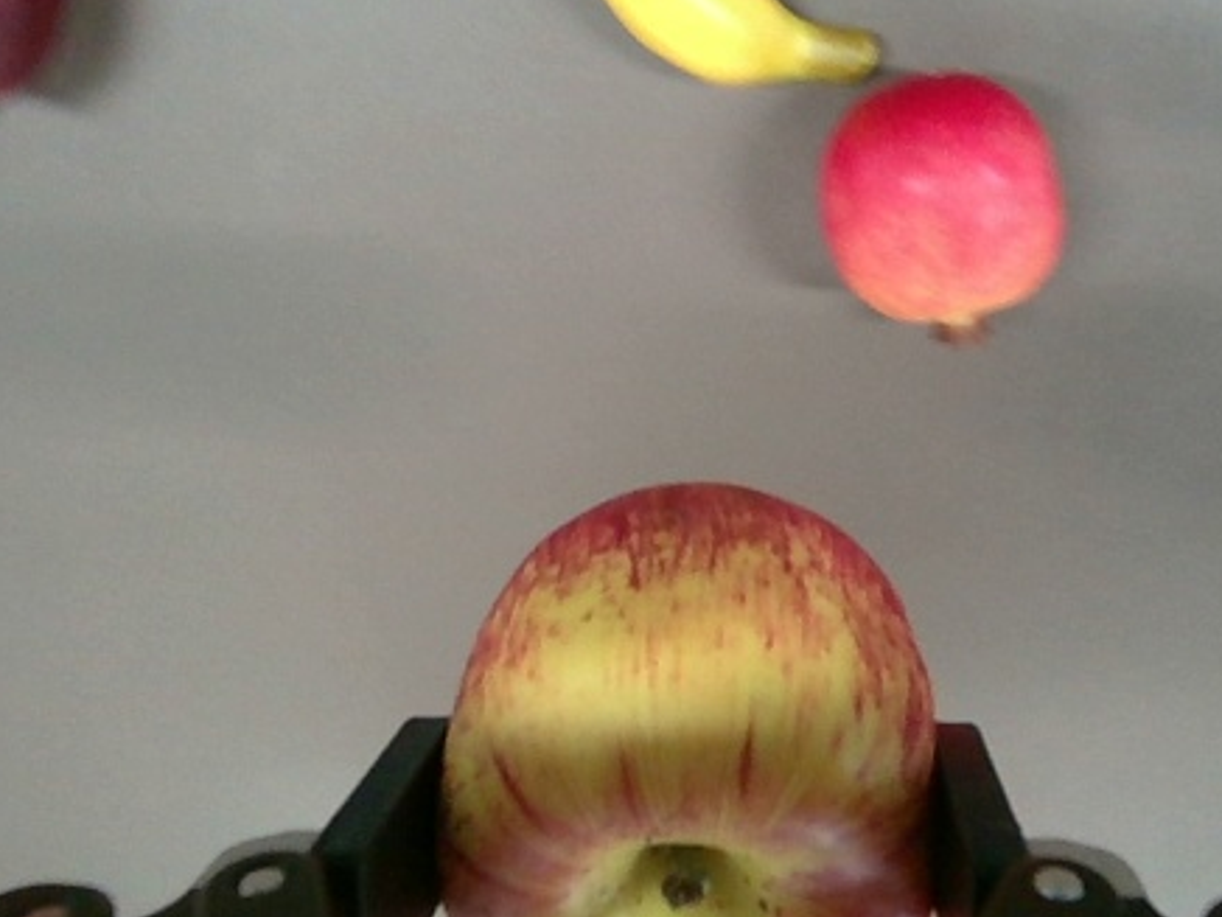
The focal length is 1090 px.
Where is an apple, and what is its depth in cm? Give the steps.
Location: (688, 750)
Edge pixels: (447, 766), (929, 766)
Apparent size = 929 − 447 = 482 px
Actual size ≈ 6.0 cm
Distance from the camera = focal length × actual size / apparent size = 1090 × 6.0 / 482 = 13.6 cm
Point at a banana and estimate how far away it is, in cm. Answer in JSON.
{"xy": [688, 1], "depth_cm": 32.4}
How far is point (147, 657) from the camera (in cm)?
45.9
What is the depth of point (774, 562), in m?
0.144
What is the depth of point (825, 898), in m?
0.132
